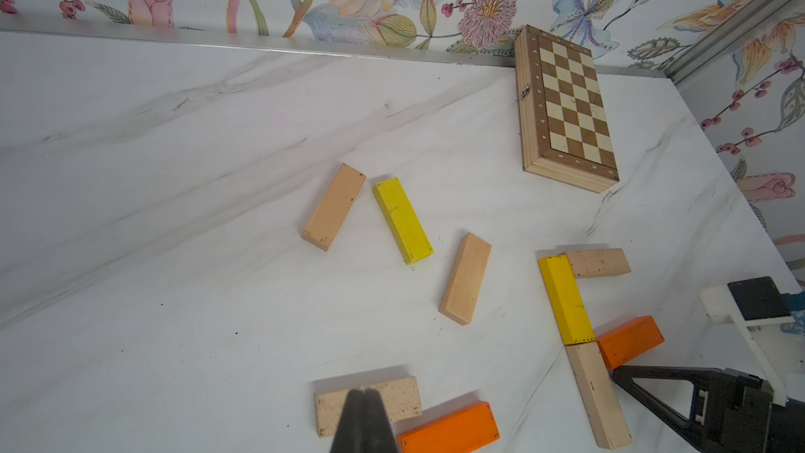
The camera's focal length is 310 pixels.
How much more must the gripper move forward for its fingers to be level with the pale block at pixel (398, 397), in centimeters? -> Something like 11.5 centimeters.
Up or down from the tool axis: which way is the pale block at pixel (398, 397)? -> Go down.
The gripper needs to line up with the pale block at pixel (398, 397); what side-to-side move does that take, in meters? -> Just about 0.030 meters right.
